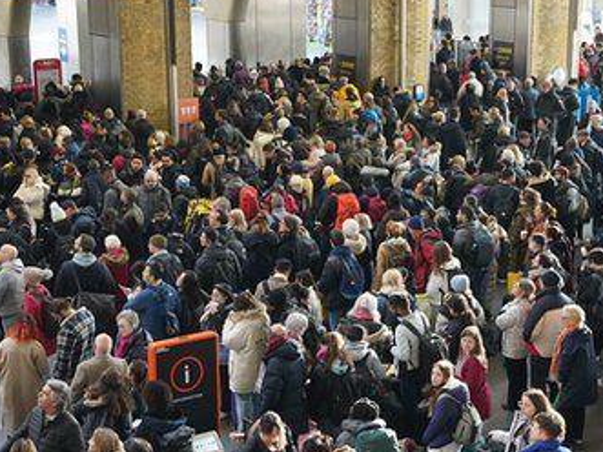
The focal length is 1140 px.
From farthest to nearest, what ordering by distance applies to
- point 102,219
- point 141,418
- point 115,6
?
point 115,6
point 102,219
point 141,418

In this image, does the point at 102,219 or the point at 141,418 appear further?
the point at 102,219

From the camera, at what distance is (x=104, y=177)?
1247 centimetres

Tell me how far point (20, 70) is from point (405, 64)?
9.34 meters

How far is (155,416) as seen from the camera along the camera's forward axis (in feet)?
24.7

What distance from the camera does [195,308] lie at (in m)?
9.89

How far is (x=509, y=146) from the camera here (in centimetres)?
1498

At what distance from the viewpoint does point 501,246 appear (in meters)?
11.9

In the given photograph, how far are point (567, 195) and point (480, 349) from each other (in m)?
5.01

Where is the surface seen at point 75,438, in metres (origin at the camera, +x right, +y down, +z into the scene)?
(-1.42, 1.33, 7.19)

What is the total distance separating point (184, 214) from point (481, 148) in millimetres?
5195

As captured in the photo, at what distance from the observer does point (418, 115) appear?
56.8 ft

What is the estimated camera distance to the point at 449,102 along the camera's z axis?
21238mm

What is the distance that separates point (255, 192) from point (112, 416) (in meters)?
5.10

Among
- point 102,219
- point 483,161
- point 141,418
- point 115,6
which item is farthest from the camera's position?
point 115,6

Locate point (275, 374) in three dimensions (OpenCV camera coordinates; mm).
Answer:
(-182, 1057, 8155)

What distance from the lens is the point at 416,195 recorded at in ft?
41.7

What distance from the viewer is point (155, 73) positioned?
1902 centimetres

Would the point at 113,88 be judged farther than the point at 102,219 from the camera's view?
Yes

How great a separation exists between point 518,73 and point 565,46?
1338mm

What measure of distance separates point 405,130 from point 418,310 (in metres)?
6.83

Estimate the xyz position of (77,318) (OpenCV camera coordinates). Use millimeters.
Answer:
(-1697, 694, 8640)

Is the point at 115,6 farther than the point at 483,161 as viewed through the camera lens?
Yes
